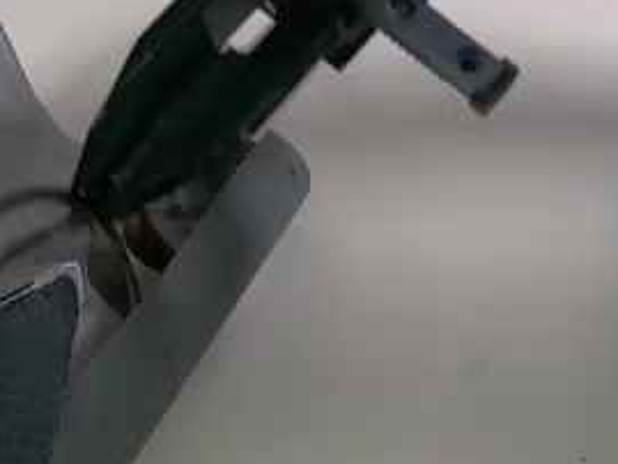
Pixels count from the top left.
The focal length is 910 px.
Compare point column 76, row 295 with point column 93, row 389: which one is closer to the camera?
point column 76, row 295
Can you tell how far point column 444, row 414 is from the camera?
~235 millimeters
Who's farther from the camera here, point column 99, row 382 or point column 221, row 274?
point column 221, row 274
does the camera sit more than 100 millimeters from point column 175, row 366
yes
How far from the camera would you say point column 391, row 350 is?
~248 millimeters
